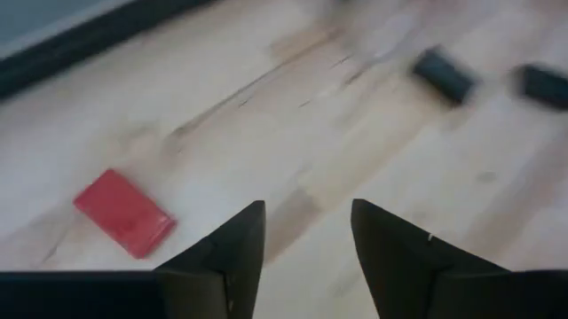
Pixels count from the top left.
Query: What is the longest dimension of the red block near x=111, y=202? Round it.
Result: about 0.07 m
